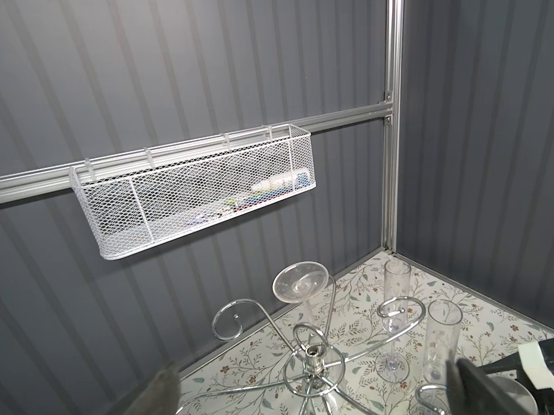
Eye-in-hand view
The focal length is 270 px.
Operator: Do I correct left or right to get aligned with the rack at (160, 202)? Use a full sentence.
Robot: To reach the rack at (160, 202), the hand has to go left.
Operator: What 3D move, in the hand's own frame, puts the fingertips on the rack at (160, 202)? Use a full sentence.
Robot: Measured from the fingertips in the gripper frame, the rack at (160, 202) lies 9.1 in left, 3.1 in down and 12.9 in forward.
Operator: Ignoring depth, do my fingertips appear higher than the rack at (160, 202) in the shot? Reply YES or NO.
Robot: NO.
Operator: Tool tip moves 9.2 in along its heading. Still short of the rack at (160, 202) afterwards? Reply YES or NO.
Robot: YES
